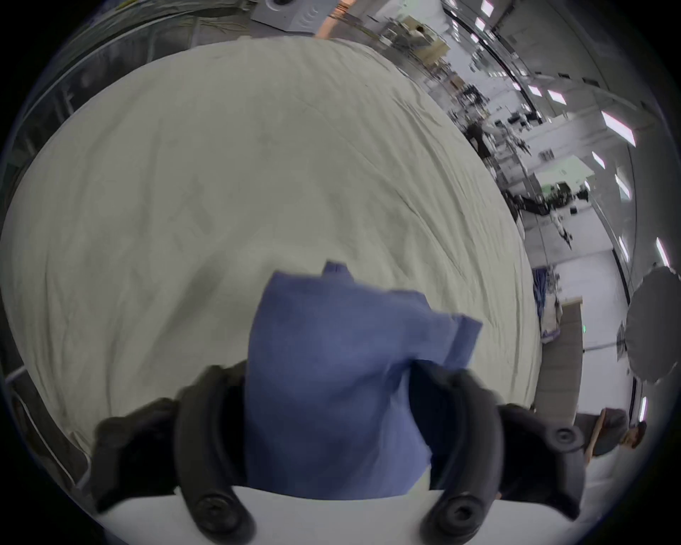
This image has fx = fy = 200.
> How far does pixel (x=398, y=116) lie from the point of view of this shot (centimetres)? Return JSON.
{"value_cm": 28.7}
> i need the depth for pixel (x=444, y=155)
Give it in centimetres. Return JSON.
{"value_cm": 35.2}
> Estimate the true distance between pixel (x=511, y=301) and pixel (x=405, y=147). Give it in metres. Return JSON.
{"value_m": 0.495}
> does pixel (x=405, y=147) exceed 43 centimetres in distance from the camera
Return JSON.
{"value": false}
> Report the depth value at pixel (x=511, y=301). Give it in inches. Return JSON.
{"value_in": 16.8}
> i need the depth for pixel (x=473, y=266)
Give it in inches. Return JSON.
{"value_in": 11.5}
